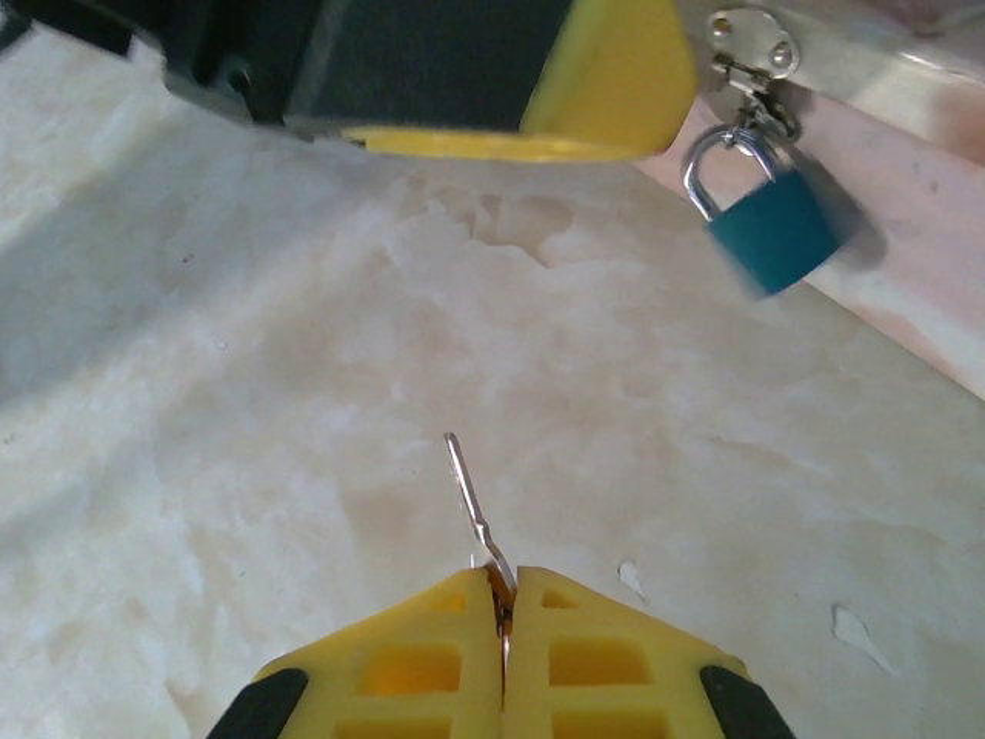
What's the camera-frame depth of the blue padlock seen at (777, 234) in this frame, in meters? 0.137 meters
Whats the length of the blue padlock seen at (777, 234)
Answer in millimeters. 41 millimeters
